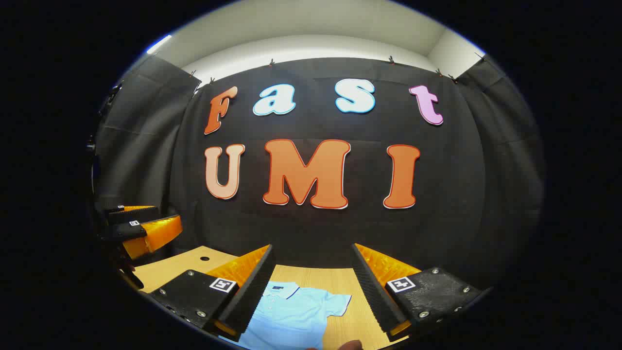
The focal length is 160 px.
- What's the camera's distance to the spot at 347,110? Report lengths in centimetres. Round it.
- 63 cm
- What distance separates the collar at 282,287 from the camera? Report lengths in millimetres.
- 450 mm
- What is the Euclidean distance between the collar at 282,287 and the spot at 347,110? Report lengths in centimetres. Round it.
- 88 cm
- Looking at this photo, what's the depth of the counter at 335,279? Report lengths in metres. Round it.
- 0.53 m
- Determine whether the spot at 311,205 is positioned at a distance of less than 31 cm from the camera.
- nope
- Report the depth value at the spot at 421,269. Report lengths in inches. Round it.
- 22 in
